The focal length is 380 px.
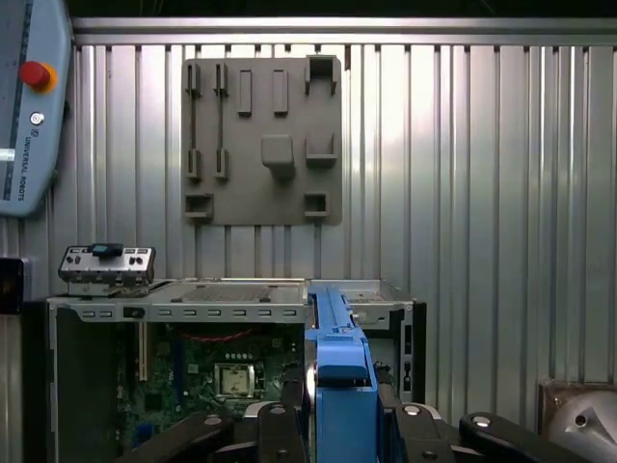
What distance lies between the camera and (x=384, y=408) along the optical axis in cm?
12.2

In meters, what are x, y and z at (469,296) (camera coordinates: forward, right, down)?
(0.509, 0.215, 0.081)

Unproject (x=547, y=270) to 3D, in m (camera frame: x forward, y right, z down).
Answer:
(0.509, 0.322, 0.046)

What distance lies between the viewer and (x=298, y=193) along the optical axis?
50.1 cm

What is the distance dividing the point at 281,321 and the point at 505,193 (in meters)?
0.36

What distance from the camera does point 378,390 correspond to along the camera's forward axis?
0.440 ft

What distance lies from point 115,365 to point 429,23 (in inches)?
23.95

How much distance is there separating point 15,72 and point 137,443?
492 millimetres

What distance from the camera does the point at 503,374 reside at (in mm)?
510

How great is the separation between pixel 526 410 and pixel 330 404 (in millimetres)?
509

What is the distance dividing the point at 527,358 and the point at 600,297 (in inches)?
5.05

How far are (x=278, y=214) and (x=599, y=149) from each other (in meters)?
0.44

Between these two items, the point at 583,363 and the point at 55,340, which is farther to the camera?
the point at 583,363

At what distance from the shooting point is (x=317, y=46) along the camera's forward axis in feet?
1.66

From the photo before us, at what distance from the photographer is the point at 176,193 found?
1.662 ft

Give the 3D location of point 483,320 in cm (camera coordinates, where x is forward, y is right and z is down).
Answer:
(50.9, 23.5, 11.3)

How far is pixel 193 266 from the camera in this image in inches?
19.99

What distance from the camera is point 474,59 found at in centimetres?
50.5

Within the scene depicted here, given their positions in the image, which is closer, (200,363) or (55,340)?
(55,340)

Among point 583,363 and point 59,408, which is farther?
point 583,363

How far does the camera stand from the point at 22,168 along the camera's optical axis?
46.9cm
